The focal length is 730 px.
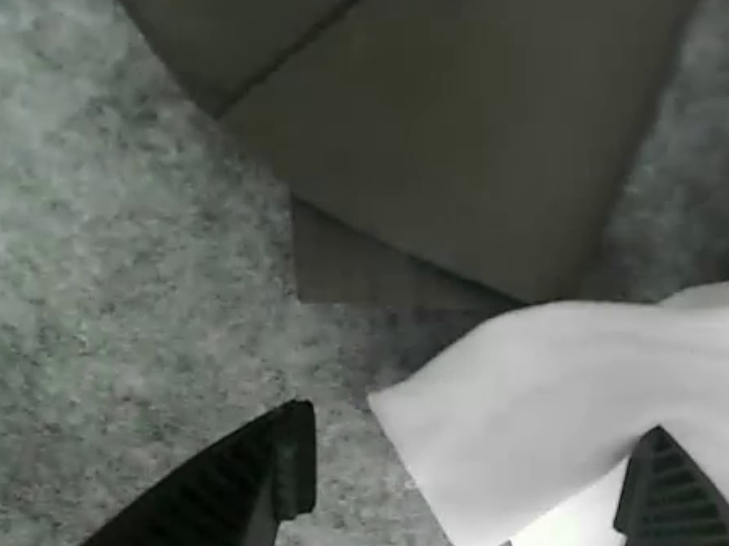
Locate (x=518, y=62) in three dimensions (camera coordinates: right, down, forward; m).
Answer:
(0.018, -0.025, 0.088)

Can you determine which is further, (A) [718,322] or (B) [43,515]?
(B) [43,515]

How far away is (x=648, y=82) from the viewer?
9.2 cm

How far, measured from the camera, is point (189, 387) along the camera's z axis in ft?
0.437

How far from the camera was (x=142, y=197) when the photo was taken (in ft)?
0.365

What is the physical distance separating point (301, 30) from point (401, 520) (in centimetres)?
10.3

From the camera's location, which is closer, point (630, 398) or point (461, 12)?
point (461, 12)

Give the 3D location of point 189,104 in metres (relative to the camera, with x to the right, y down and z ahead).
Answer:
(-0.024, -0.023, 0.103)

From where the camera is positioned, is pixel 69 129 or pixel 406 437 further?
pixel 406 437

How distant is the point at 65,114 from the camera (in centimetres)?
10.5

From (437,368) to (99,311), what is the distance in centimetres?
5.8

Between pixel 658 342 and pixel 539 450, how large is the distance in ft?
0.098

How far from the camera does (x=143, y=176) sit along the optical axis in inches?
4.30

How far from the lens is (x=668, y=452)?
4.28 inches

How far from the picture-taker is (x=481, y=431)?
12.9 centimetres

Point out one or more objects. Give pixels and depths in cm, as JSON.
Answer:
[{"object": "white shirt", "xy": [531, 436], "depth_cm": 12.9}]

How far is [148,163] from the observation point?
0.108 m

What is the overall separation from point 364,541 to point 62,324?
0.077 meters
